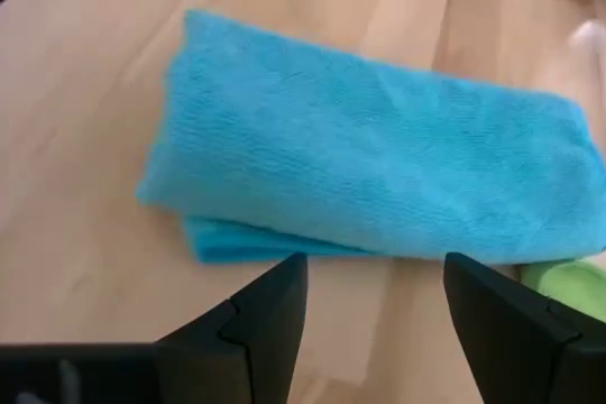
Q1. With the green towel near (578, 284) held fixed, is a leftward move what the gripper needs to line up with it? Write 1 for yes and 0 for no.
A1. 0

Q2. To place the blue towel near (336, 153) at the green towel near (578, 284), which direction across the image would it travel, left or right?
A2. Right

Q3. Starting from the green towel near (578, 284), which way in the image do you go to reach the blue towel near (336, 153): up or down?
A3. Up

